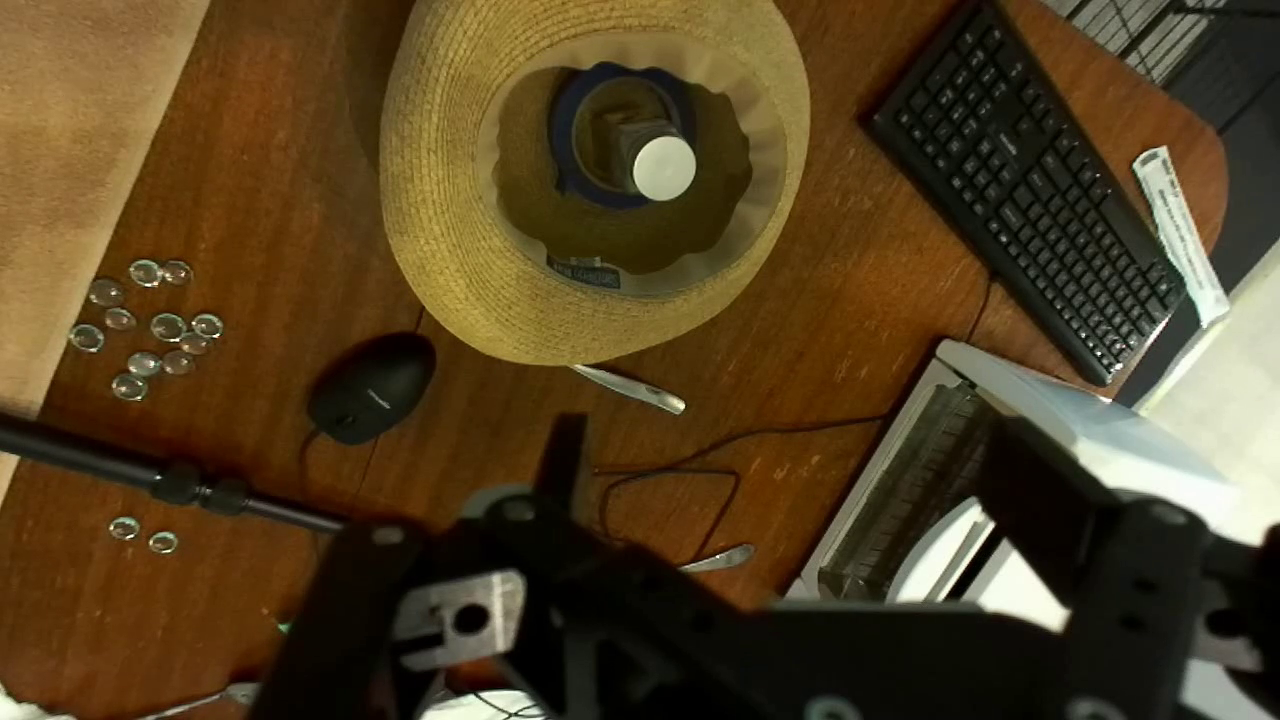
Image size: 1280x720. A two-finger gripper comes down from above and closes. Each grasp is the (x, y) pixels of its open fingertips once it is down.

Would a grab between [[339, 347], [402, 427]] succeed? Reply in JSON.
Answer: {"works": true}

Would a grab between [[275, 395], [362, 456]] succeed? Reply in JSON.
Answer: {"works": false, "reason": "slips"}

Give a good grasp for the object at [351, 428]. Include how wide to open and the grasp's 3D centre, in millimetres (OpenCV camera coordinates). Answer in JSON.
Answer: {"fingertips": [[339, 351], [410, 418]], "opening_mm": 80, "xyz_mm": [-215, 18, 584]}

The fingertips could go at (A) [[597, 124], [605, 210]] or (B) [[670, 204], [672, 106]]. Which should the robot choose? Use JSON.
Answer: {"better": "B", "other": "slips"}

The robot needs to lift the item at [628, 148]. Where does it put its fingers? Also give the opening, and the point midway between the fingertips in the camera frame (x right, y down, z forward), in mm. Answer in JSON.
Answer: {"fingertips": [[626, 206], [671, 108]], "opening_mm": 69, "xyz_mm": [2, -136, 486]}

